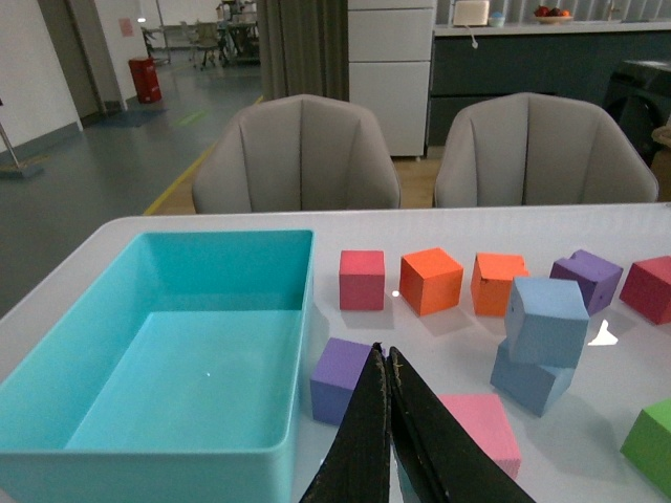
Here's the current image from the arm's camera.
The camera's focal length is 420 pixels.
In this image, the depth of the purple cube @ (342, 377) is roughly 38.0 centimetres.
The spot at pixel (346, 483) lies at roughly 6.1 centimetres from the camera.
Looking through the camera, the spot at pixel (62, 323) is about 39.5 centimetres away.
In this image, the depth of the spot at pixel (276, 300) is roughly 58.0 centimetres.
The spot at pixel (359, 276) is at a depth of 53.1 centimetres.
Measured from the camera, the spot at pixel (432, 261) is 54.3 centimetres away.
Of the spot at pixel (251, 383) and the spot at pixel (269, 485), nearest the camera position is the spot at pixel (269, 485).
